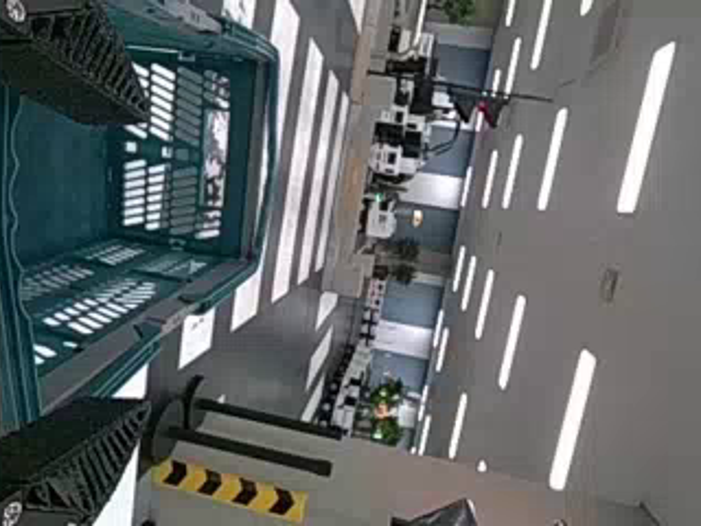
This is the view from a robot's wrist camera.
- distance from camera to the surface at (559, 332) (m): 4.77
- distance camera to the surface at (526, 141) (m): 7.70
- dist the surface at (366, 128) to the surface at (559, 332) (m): 4.21
